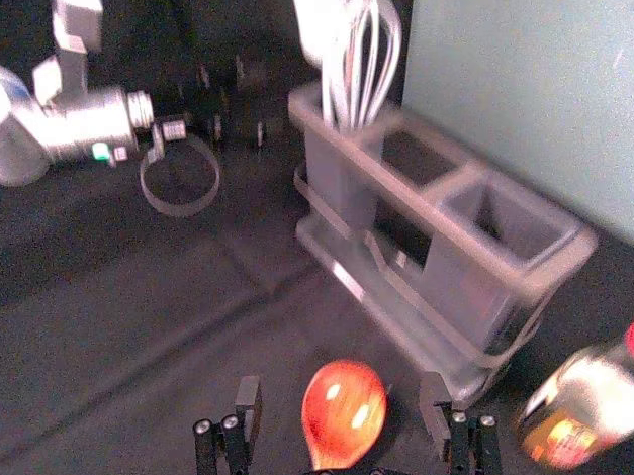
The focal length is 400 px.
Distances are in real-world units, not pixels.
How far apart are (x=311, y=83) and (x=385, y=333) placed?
1.545 feet

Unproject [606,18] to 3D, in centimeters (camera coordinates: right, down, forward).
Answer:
(43.1, -32.7, 59.6)

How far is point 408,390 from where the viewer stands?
32.8cm

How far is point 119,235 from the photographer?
0.452 metres

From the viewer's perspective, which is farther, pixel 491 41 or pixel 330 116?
pixel 491 41

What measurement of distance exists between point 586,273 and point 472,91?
56.6 cm

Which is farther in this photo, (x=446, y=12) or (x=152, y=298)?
(x=446, y=12)

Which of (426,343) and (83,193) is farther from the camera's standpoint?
(83,193)

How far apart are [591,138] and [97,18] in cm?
75.7

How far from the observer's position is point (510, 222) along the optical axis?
0.823ft

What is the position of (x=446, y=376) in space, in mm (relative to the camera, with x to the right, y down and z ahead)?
(104, 112, 320)

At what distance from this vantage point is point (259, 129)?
0.411m

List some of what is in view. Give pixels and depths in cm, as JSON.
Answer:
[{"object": "spoon", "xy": [343, 416], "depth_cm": 29.1}]

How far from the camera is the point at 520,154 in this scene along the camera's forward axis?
81.9 cm

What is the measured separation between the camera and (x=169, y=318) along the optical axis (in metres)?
0.382

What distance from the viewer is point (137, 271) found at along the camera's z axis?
420mm

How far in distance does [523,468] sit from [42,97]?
0.492 m

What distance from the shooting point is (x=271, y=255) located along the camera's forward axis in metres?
0.425
